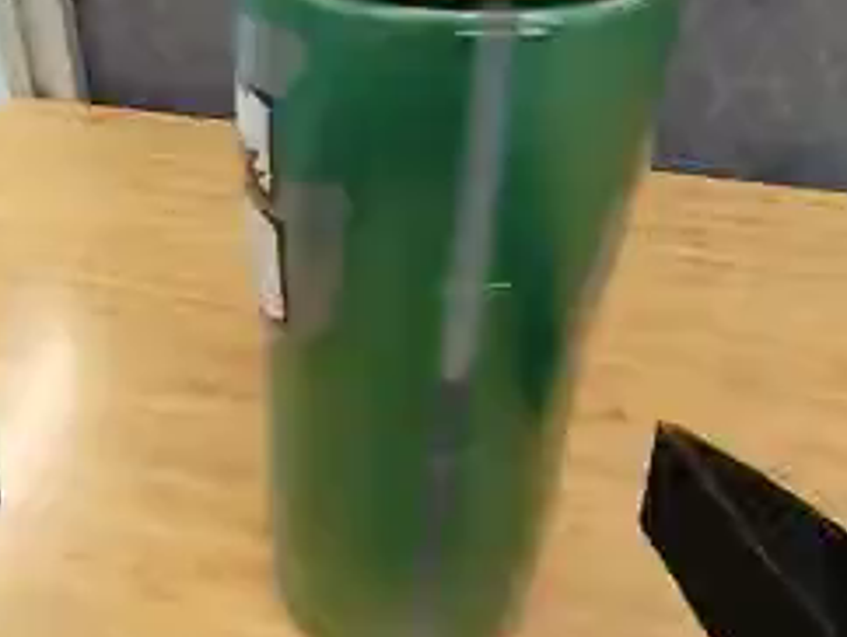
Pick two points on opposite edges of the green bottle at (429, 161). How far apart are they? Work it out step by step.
Real size: about 6.5 cm
Edges: (241, 135), (633, 191)
Size in pixels = sqrt((633 - 241)^2 + (191 - 135)^2) = 396 px
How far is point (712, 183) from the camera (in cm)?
41.4
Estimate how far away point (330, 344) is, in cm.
15.2
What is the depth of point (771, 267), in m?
0.358
